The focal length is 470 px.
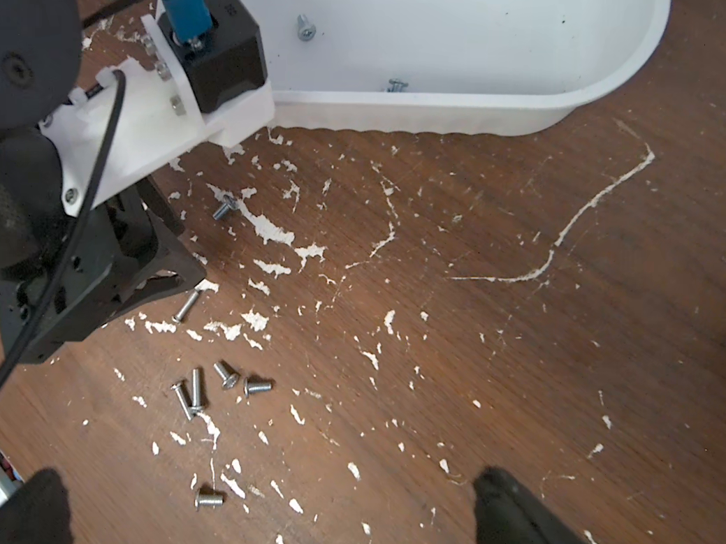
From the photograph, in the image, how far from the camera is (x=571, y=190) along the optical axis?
0.926 ft

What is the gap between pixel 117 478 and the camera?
27.6cm

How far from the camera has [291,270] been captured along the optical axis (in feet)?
0.93

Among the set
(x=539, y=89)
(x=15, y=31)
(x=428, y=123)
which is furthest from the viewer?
(x=539, y=89)

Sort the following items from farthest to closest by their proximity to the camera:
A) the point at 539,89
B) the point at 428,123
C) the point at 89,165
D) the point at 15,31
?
the point at 539,89
the point at 428,123
the point at 89,165
the point at 15,31

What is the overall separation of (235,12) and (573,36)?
8.39 inches

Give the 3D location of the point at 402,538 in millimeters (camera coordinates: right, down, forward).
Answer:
(17, 130, 268)

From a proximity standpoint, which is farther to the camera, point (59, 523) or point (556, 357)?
point (556, 357)

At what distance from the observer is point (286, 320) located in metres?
0.28

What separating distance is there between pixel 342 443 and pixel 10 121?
0.24 m

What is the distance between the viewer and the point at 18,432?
281 millimetres

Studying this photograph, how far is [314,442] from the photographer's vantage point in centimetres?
27.4

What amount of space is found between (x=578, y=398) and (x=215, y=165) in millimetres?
238

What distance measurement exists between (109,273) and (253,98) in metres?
0.08

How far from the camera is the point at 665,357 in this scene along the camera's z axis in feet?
0.89

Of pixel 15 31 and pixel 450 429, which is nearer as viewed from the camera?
pixel 15 31

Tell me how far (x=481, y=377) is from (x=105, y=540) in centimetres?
24.0

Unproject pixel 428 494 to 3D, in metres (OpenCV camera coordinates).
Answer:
(0.031, 0.108, 0.270)

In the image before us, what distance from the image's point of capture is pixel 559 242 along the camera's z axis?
11.02 inches

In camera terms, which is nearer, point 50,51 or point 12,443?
point 50,51

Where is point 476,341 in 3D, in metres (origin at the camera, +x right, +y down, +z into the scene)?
(0.058, 0.034, 0.277)

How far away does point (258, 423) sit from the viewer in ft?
0.91

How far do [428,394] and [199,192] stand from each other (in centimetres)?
17.9
